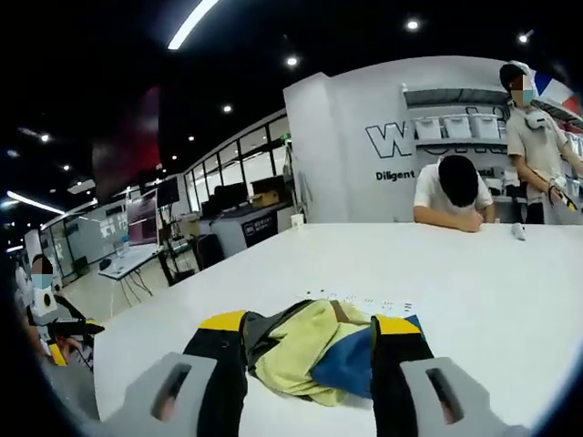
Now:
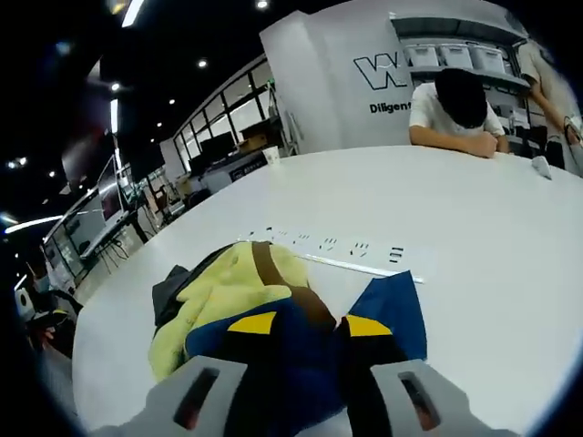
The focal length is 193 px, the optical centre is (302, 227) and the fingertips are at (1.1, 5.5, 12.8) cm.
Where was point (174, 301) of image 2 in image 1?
[266, 337]
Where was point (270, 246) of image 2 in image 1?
[339, 303]
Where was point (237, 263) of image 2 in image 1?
[323, 313]
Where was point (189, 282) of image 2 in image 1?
[279, 324]
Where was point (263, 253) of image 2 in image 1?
[337, 307]
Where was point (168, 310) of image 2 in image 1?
[261, 343]
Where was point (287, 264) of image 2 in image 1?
[353, 313]
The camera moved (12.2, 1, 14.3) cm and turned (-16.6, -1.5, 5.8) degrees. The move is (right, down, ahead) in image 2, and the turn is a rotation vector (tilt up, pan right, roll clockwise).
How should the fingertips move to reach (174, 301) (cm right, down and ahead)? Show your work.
Match in image 1: (266, 337)
Lens distortion: too large to triangulate
Depth ≈ 19.0 cm
Right of the camera ≈ -16.1 cm
Down from the camera ≈ 9.4 cm
Offset = (right, down, depth) - fingertips = (-16.1, 9.4, 19.0) - (1.1, 5.5, 12.8) = (-17.2, 3.9, 6.2) cm
Between the fingers? no
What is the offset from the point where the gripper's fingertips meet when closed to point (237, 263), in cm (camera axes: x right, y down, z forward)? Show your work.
Match in image 1: (323, 313)
Lens distortion: too large to triangulate
Depth ≈ 18.7 cm
Right of the camera ≈ -6.6 cm
Down from the camera ≈ 3.7 cm
Offset = (right, down, depth) - fingertips = (-6.6, 3.7, 18.7) - (1.1, 5.5, 12.8) = (-7.7, -1.8, 5.9) cm
Between the fingers? no
